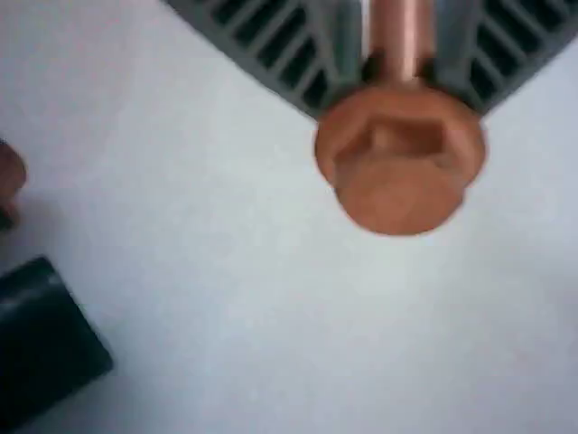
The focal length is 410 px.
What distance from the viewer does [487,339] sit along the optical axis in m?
0.186

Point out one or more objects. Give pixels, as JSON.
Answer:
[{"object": "loose sleeve", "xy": [37, 348]}]

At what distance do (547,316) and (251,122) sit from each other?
0.152m

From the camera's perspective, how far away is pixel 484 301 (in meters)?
0.173

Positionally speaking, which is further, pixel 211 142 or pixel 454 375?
pixel 454 375

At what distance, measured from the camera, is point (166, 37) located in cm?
11.9

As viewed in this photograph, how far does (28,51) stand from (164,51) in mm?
40

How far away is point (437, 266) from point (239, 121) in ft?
0.314

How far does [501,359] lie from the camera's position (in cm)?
19.4

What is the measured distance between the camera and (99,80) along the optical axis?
0.409 ft

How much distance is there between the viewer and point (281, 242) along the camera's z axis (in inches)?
6.17

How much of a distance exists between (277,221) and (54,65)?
8.6 centimetres

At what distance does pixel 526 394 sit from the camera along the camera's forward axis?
0.209 metres

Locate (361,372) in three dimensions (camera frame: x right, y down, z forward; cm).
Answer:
(3.5, 7.5, 19.9)

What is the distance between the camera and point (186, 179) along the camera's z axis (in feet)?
0.467

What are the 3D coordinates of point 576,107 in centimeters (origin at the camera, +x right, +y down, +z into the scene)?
(9.1, -3.5, 12.9)
